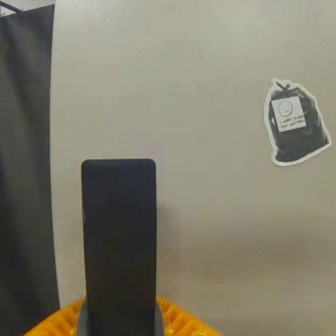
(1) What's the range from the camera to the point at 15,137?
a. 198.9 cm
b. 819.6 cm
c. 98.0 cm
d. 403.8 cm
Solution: c.
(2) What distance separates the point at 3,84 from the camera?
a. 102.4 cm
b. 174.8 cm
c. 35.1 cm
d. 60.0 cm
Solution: a.
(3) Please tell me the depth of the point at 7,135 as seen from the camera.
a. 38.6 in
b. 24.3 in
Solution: a.
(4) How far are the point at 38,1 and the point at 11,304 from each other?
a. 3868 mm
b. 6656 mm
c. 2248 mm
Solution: c.
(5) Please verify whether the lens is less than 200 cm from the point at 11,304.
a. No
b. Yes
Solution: b.
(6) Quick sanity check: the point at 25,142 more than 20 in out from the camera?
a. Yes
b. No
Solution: a.
